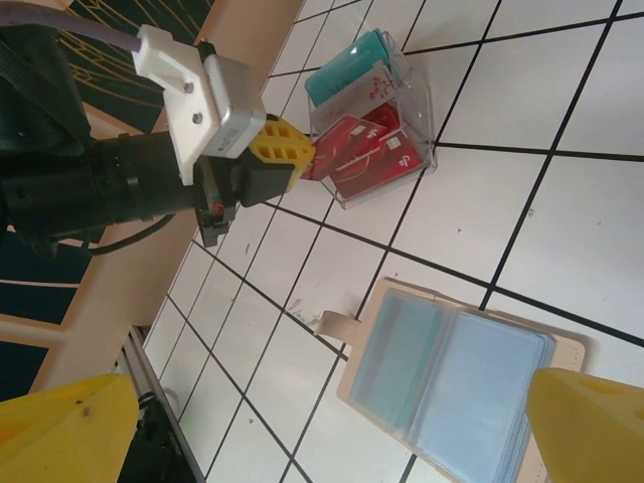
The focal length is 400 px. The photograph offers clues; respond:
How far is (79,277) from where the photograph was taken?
65.0 centimetres

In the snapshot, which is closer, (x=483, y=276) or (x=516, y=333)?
(x=516, y=333)

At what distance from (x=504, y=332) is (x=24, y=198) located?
0.972ft

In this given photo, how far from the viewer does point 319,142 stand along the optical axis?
354 millimetres

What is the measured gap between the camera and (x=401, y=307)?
0.30 meters

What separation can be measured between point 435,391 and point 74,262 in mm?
612

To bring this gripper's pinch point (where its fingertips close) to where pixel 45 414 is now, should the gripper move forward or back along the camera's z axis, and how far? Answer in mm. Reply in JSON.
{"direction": "back", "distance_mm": 22}

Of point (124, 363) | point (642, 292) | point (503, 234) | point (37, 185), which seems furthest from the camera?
point (124, 363)

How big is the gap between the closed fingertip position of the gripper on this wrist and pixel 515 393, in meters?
0.18

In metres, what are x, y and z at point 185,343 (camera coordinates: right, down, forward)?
(-0.190, 0.136, 0.552)

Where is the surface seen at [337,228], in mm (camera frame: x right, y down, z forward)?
(16, -17, 401)

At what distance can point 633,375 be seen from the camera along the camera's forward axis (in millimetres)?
197

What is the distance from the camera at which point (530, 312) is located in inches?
9.52

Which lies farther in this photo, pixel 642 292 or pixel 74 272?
pixel 74 272

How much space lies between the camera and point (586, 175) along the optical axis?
0.805ft

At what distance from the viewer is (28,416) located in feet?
0.23

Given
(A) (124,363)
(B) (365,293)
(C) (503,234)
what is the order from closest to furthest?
1. (C) (503,234)
2. (B) (365,293)
3. (A) (124,363)

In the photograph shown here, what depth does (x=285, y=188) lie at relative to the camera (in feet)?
1.01

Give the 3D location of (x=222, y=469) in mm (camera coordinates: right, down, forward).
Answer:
(-101, 228, 402)

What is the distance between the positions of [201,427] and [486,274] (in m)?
0.36

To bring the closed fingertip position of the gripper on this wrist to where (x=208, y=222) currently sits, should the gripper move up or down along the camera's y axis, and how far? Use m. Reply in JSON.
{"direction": "up", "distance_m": 0.050}

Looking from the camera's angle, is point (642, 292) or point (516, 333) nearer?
point (642, 292)

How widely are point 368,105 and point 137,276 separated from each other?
1.765 feet

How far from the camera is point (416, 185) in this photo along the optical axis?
1.130 feet

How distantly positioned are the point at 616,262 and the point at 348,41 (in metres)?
0.42

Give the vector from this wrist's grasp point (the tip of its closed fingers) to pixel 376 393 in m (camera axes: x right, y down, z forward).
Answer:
(0.039, 0.075, 0.199)

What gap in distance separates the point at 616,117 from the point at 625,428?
0.818ft
